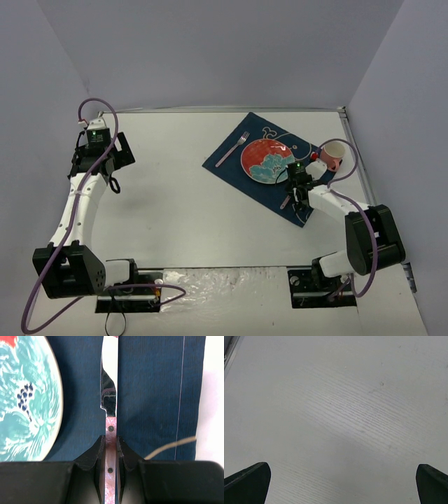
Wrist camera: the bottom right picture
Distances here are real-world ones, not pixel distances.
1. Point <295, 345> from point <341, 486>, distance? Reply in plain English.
19.6cm
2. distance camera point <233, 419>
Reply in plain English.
Point <233, 419> sits about 33.8cm away.
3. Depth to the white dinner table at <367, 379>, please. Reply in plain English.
Close to 33.0cm.
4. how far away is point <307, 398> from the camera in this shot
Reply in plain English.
33.4cm or so.
